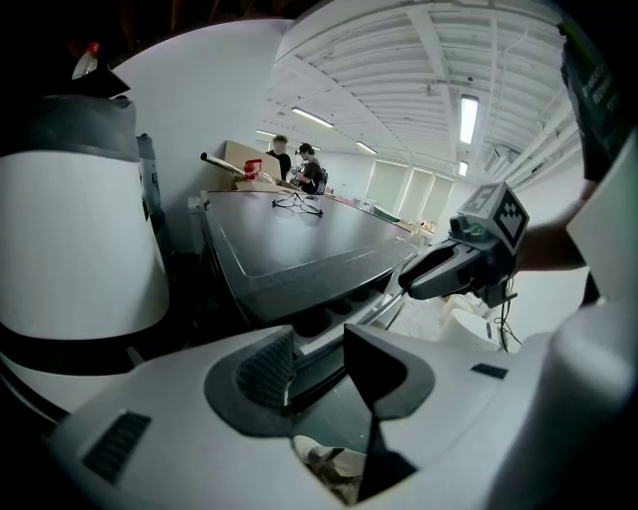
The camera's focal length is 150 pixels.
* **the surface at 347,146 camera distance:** 508.3 cm.
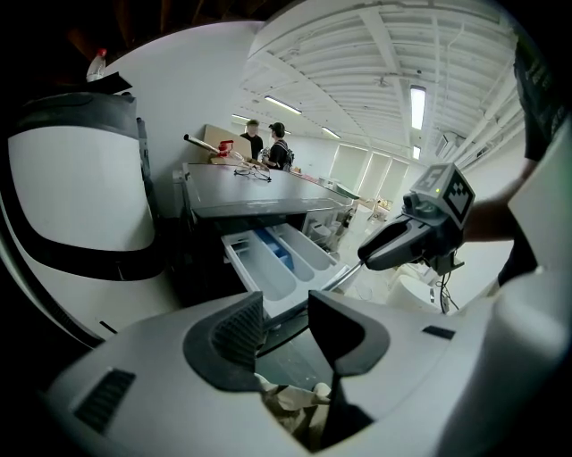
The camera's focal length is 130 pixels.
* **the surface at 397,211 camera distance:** 461.8 cm.
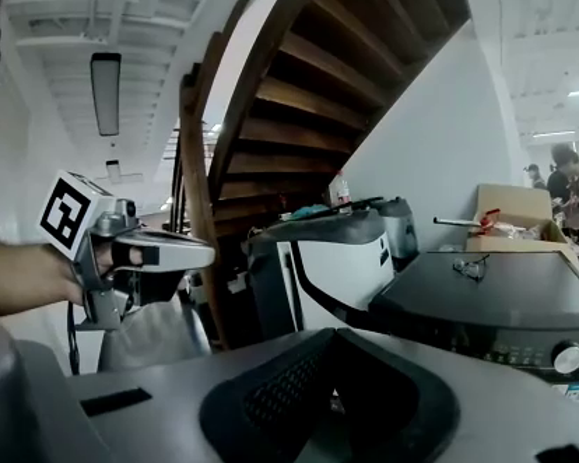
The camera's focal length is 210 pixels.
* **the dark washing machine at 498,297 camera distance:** 35.7 cm.
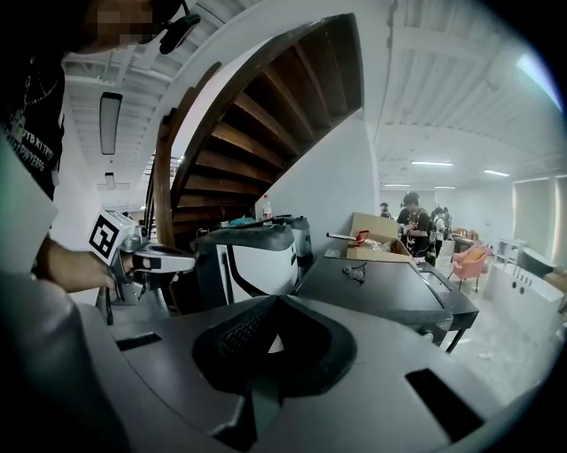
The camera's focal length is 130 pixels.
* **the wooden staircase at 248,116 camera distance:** 83.8 cm.
